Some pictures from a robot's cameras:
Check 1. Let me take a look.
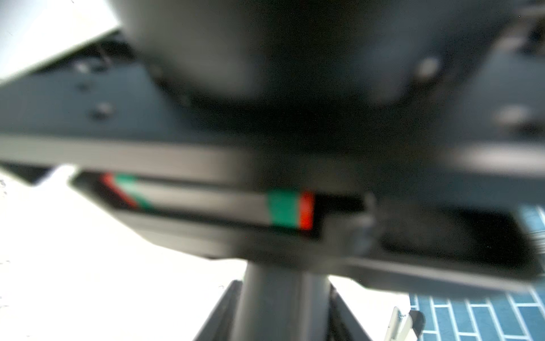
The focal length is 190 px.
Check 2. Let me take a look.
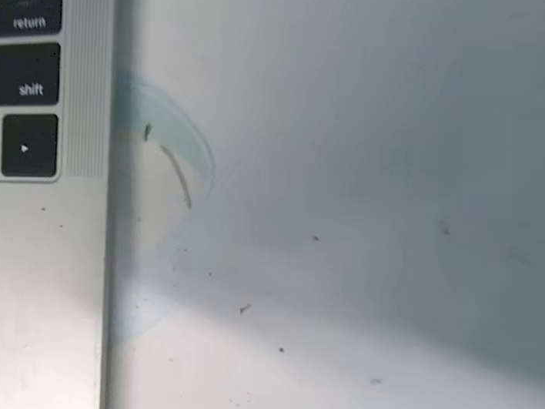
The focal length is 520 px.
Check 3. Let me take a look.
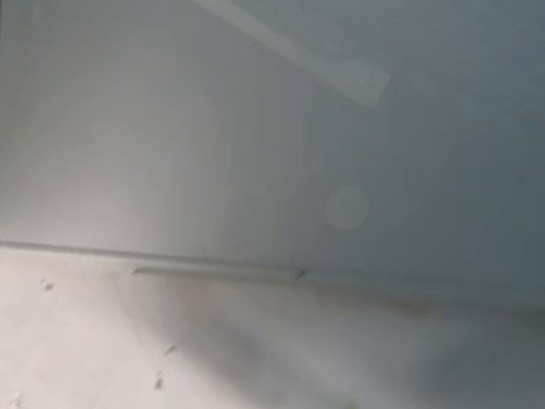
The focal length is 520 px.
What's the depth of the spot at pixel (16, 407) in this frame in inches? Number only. 5.3
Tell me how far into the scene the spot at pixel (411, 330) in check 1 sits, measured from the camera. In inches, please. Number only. 16.7
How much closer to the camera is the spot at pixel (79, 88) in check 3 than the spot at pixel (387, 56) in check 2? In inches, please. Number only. 0.9
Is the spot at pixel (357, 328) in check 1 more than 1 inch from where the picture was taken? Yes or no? yes
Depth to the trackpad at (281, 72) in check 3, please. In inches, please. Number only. 5.2
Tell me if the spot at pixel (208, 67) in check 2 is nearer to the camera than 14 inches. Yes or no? yes
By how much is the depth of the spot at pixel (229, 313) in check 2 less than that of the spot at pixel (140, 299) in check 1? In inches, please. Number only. 2.1
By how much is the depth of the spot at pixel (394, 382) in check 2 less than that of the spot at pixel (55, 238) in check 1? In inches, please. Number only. 1.2
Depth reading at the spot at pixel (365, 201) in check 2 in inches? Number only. 5.9
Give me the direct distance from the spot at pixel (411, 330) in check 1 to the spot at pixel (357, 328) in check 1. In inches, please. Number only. 20.8
